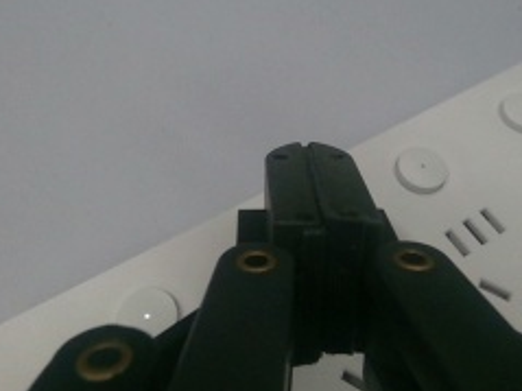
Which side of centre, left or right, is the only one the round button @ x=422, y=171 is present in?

right

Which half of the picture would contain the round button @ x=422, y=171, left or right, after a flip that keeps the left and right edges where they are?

right

